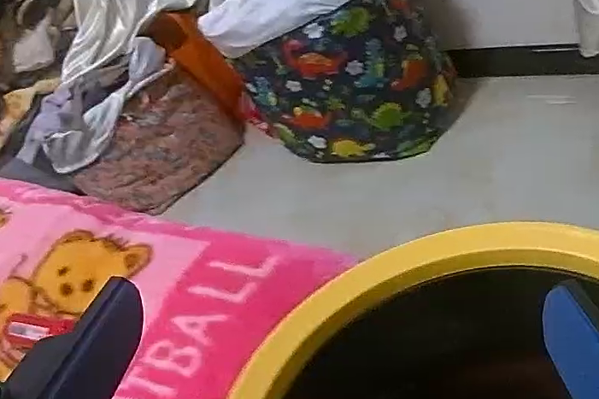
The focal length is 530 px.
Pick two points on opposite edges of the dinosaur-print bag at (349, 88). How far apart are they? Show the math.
Real size ≈ 48.9 cm
Edge pixels: (283, 141), (428, 27)
Size in the image = √((428 - 283)² + (141 - 27)²) = 184 px
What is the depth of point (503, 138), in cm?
127.8
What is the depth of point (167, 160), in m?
1.49
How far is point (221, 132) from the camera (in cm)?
166.4
